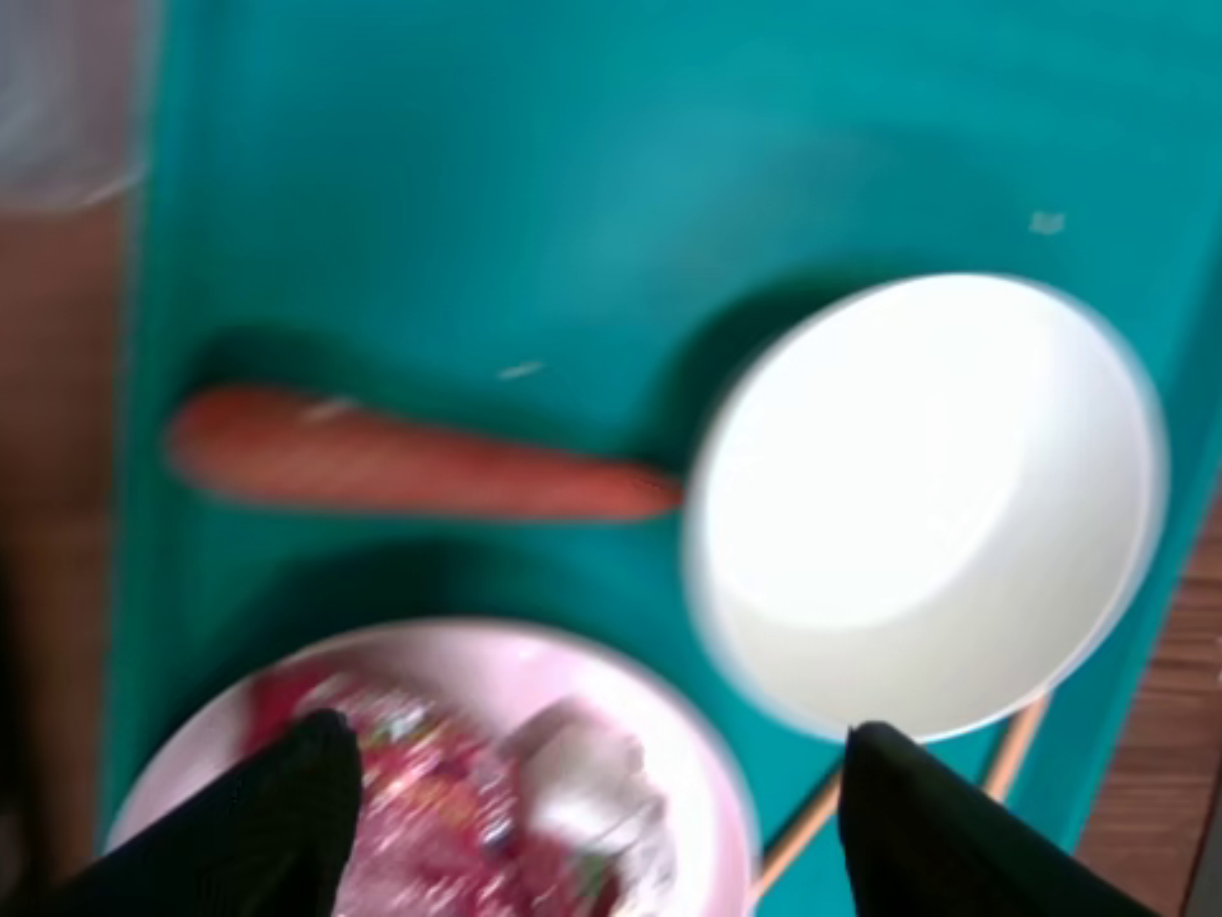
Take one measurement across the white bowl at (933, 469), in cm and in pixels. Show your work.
True span ≈ 12.2 cm
Opposite edges: (690, 500), (1163, 513)
Span in pixels = √((1163 − 690)² + (513 − 500)²) = 473 px
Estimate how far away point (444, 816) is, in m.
0.229
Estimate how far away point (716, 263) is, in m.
0.222
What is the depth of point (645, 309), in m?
0.222
